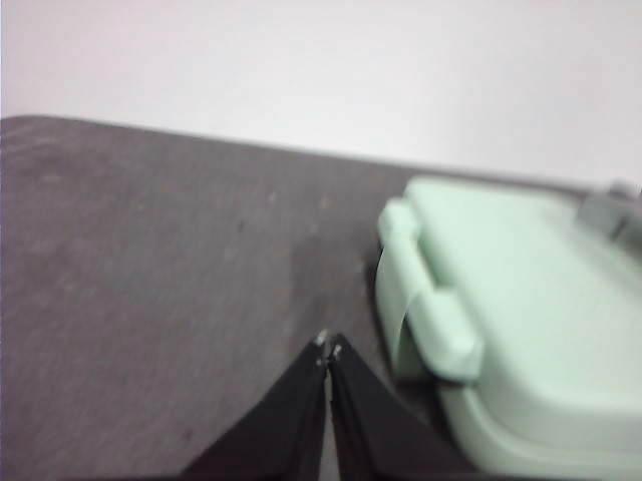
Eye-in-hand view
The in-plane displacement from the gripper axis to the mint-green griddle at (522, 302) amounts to 4.2 in to the right and 1.9 in down.
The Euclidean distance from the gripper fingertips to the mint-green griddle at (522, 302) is 6.6 in.
